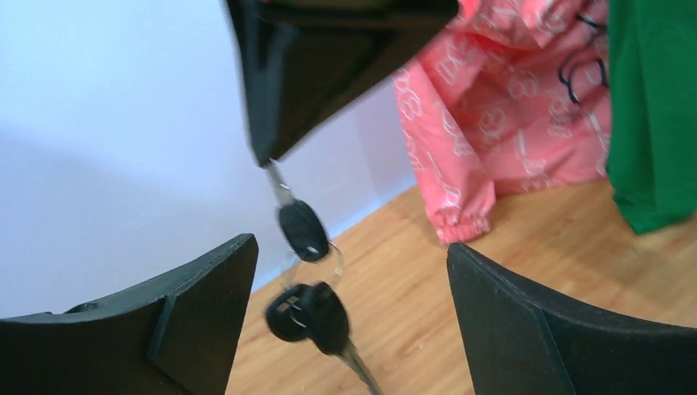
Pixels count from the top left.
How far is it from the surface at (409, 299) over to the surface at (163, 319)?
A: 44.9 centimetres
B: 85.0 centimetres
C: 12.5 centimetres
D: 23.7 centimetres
A
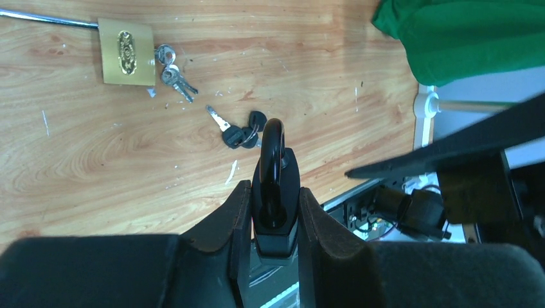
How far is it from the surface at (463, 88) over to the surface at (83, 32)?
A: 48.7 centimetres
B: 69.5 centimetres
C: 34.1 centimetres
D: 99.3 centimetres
B
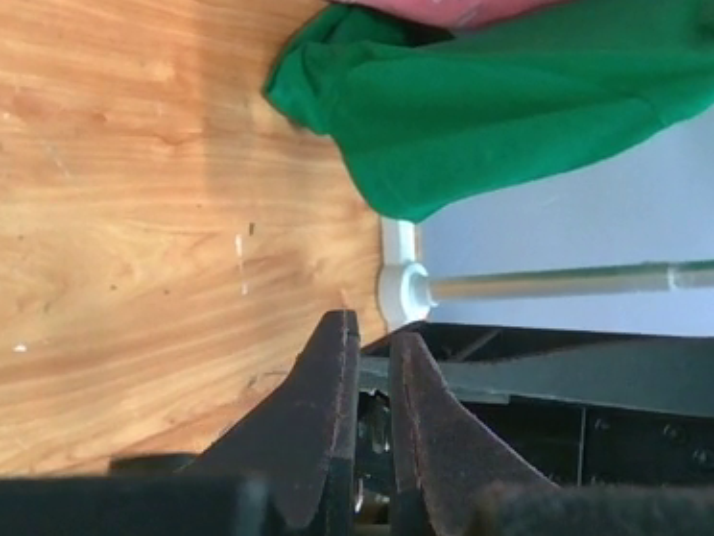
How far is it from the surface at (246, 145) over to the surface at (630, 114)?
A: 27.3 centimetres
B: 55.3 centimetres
A
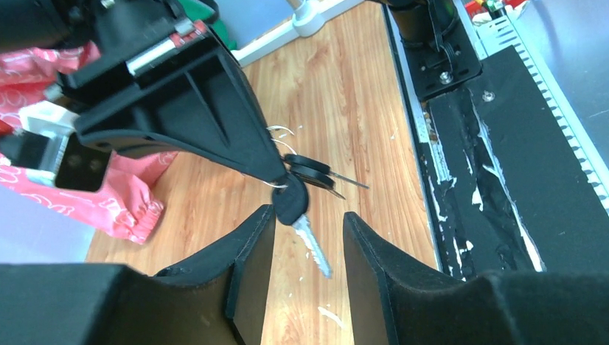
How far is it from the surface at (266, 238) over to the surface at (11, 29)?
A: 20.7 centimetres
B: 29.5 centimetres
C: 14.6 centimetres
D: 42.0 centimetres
A
